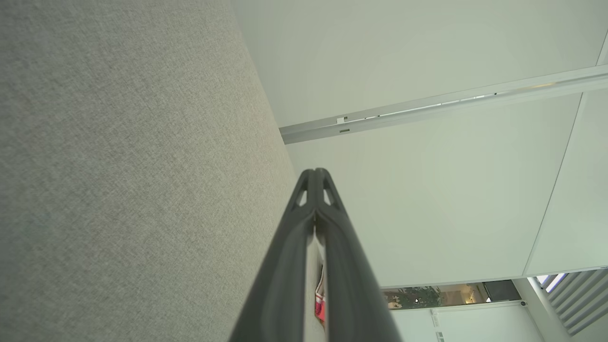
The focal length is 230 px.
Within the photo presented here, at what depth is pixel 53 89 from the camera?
4.76 inches

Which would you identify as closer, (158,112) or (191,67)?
(158,112)

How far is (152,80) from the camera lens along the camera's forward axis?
18.3 cm

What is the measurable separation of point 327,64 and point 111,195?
619mm

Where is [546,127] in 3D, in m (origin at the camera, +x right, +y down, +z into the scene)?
(0.756, -0.110, 0.684)

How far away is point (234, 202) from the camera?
0.871 ft

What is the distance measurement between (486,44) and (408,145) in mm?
334

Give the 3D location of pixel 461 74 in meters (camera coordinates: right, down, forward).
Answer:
(0.432, -0.242, 0.620)

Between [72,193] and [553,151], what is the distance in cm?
111.9

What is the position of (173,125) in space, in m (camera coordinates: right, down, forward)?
(-0.112, -0.033, 0.197)

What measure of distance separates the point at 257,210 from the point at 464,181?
0.795 m

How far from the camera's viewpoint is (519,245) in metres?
0.931

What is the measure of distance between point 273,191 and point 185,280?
199 mm

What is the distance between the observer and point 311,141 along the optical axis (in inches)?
31.62

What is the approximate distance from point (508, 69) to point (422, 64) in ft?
0.748

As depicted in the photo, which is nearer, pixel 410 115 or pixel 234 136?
pixel 234 136

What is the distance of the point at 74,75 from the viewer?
13.1 cm

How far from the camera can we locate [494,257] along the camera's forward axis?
0.965 meters

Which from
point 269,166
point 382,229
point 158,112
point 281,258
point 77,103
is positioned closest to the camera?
point 281,258

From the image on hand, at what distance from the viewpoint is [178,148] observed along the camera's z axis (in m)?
0.199

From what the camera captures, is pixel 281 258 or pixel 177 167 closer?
pixel 281 258

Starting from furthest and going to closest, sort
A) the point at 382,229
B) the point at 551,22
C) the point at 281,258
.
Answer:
the point at 382,229 > the point at 551,22 > the point at 281,258

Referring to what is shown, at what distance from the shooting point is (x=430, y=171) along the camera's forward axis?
803 mm
